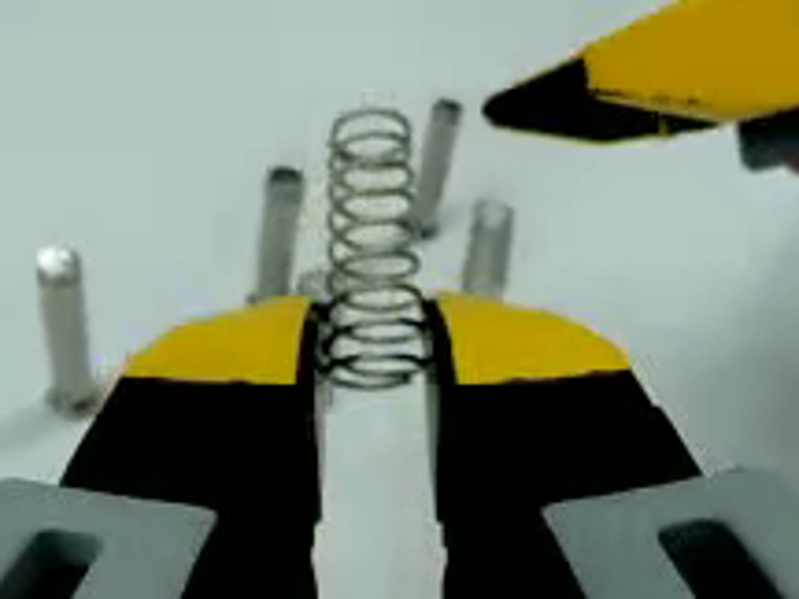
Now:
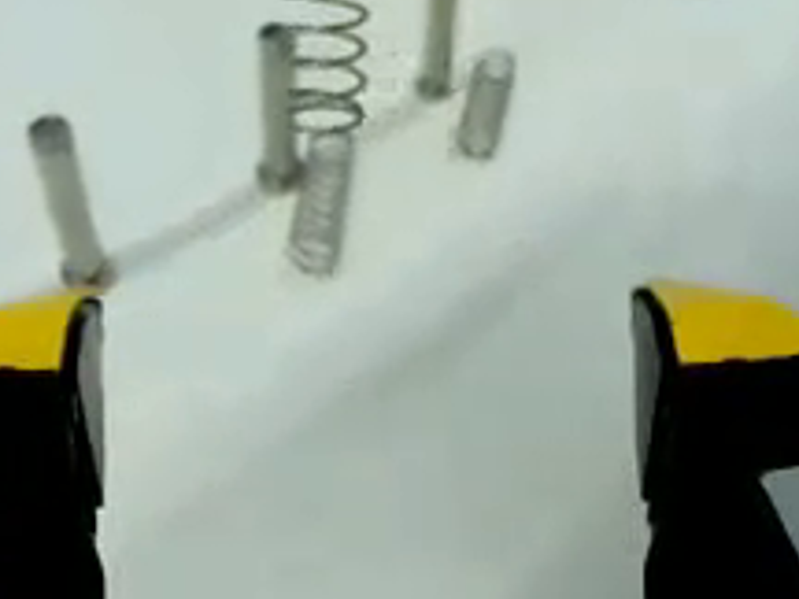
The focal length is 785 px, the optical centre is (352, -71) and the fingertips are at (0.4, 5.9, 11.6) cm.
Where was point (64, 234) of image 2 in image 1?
[57, 363]
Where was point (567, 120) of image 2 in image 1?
[565, 269]
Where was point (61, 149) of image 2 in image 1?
[66, 285]
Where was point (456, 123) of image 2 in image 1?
[460, 268]
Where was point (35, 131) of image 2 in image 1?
[44, 269]
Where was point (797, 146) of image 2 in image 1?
[774, 301]
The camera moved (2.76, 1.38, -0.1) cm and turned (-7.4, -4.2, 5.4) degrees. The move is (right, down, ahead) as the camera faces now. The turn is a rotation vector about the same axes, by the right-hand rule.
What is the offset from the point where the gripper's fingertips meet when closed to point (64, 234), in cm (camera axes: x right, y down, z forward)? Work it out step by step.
Same point in image 1: (57, 363)
Lens distortion: large, but it mostly cancels out here
With the camera's turn undone = (57, 363) rotated by (7.4, 4.2, -5.4) degrees = (170, 252)
Parallax in x = 170 − 64 = 106 px
Pixels from centre = 170 − 352 = -182 px
Depth = (focal length × move right − pixels from centre × move ahead) ÷ parallax = (785 × 2.76 − (-182) × (-0.1)) ÷ 106 = (2166.6 − 18.2) ÷ 106 = 2148.4 ÷ 106 = 20.3 cm
Right of the camera ≈ -8.3 cm
Down from the camera ≈ 8.8 cm
From the fingertips = (right, down, depth) − fingertips = (-8.3, 8.8, 20.3) − (0.4, 5.9, 11.6) = (-8.7, 2.9, 8.7) cm
Would the fingertips close on that exact spot? no
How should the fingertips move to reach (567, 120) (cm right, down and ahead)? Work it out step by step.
Same point in image 1: (565, 269)
Lens distortion: too large to triangulate
Depth ≈ 28.4 cm
Right of the camera ≈ 8.2 cm
Down from the camera ≈ 7.2 cm
From the fingertips = (right, down, depth) − fingertips = (8.2, 7.2, 28.4) − (0.4, 5.9, 11.6) = (7.8, 1.3, 16.8) cm
Would the fingertips close on that exact spot? no
